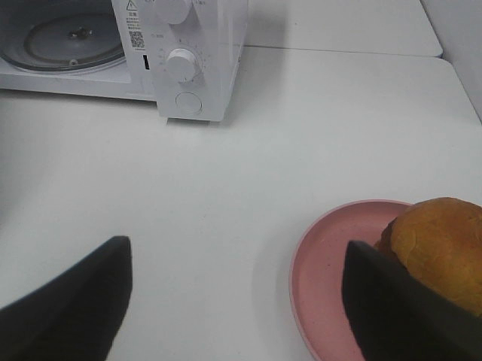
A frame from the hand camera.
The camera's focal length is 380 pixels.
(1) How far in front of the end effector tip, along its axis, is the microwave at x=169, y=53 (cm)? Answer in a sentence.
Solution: Ignoring sideways offset, the microwave at x=169, y=53 is ahead of the fingertips along the gripper's pointing direction by 38.3 cm.
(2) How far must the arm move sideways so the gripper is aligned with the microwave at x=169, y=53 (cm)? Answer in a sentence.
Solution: To be in line with the microwave at x=169, y=53, the fingertips should slide 8.4 cm to the left.
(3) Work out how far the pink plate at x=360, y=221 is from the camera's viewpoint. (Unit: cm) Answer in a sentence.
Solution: Measured from the camera, the pink plate at x=360, y=221 is 40.0 cm away.
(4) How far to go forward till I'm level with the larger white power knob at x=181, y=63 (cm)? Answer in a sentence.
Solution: The forward distance from the fingertips along the gripper's axis to the larger white power knob at x=181, y=63 is 37.0 cm.
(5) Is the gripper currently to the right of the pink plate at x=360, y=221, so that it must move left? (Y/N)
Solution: N.
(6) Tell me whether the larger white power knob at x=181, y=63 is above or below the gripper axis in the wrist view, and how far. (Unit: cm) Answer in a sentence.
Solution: Measured in the wrist cam image, the larger white power knob at x=181, y=63's vertical distance from the end effector's aim line is 3.3 cm up.
